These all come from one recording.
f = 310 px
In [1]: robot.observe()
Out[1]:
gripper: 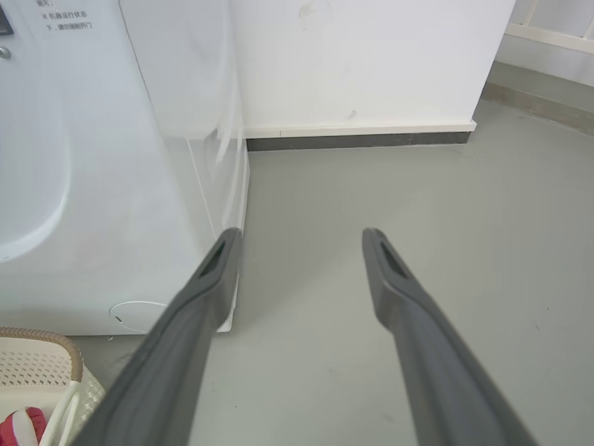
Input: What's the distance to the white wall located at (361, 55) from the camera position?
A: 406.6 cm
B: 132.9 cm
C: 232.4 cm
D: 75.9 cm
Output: D
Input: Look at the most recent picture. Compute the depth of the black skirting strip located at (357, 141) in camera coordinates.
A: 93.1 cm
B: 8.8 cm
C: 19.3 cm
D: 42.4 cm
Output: A
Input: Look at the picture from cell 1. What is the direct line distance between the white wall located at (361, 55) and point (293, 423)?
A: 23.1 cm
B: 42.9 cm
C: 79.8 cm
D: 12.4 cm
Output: C
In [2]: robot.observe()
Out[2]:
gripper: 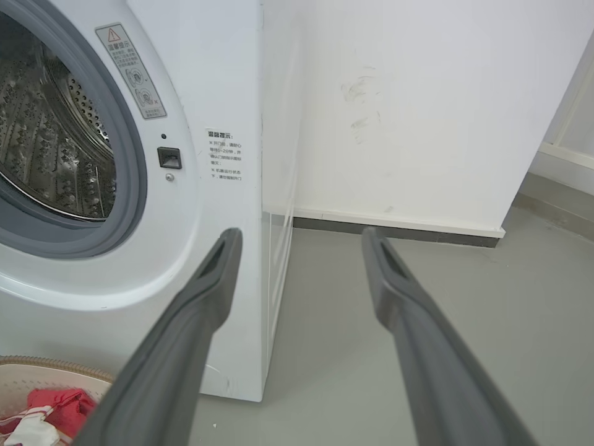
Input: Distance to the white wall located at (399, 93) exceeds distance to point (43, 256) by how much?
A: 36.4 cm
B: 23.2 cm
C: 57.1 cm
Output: A
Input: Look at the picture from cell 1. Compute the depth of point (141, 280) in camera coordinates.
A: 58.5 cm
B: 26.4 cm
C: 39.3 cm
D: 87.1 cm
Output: C
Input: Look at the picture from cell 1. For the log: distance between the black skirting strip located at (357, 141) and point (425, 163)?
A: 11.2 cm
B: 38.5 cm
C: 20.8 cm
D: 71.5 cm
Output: C
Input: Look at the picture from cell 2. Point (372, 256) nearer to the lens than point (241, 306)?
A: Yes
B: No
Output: A
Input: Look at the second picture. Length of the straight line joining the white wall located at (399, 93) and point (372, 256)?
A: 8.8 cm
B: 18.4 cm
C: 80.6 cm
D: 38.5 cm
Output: C
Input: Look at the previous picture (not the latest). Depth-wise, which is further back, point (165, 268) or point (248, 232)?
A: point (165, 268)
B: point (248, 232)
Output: B
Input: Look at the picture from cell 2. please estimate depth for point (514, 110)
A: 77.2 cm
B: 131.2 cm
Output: A
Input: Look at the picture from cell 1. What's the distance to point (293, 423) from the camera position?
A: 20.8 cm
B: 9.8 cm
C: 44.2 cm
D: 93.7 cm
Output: C
